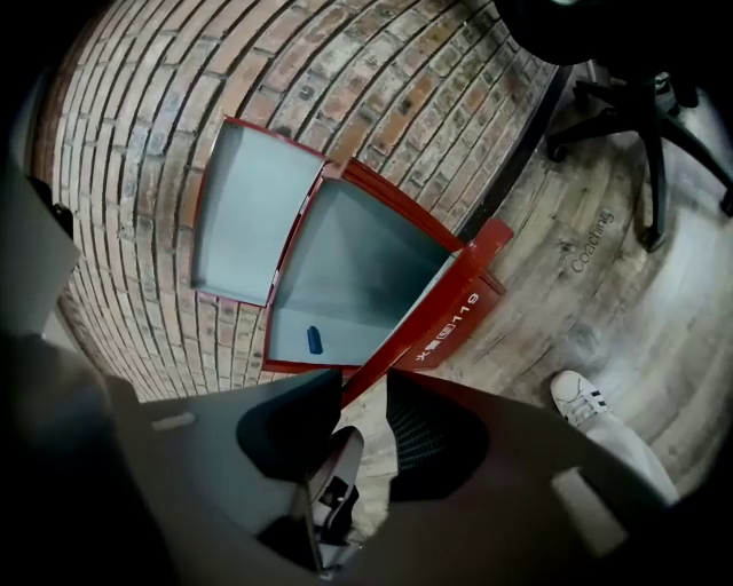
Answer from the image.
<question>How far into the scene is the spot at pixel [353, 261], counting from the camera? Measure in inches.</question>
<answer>Approx. 16.0 inches.</answer>
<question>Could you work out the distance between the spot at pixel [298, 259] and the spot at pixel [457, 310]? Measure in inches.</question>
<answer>Approx. 14.3 inches.</answer>
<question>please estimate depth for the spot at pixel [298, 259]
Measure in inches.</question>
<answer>Approx. 14.0 inches.</answer>
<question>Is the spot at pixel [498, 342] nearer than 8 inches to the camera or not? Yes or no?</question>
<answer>No.</answer>
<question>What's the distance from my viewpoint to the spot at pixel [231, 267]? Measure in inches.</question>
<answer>Approx. 12.7 inches.</answer>
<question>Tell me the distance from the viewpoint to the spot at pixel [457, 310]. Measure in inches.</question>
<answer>Approx. 13.7 inches.</answer>
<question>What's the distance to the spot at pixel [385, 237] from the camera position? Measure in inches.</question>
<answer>Approx. 15.5 inches.</answer>
